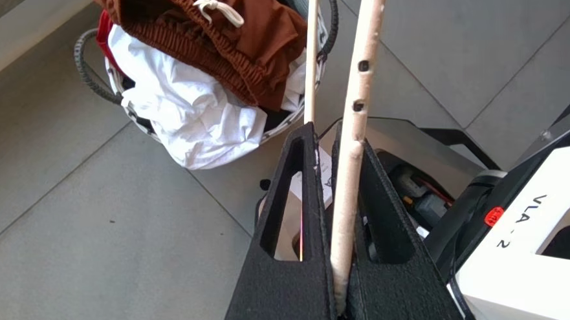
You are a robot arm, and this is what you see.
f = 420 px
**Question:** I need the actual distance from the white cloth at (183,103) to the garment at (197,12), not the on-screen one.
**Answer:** approx. 14.1 centimeters

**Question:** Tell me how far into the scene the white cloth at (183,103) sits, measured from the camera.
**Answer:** approx. 64.5 centimeters

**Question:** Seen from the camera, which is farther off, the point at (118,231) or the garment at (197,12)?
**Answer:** the point at (118,231)

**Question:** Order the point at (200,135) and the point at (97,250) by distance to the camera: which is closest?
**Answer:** the point at (200,135)

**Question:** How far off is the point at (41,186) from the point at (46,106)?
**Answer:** approx. 18.6 centimeters

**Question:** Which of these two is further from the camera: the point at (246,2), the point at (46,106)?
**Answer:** the point at (46,106)

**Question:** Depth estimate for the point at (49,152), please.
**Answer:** approx. 96.7 centimeters

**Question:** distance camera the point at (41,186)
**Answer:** approx. 95.7 centimeters

